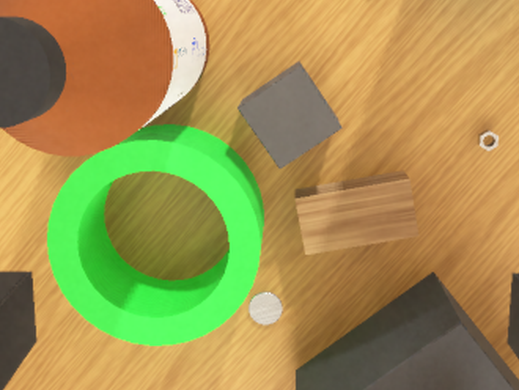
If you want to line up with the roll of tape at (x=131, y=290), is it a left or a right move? Left.
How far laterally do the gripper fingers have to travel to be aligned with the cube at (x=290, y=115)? 9 mm right.
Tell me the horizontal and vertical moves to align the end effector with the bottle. 55 mm left, 41 mm up.
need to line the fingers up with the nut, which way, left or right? Right.
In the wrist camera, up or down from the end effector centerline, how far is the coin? 117 mm down.
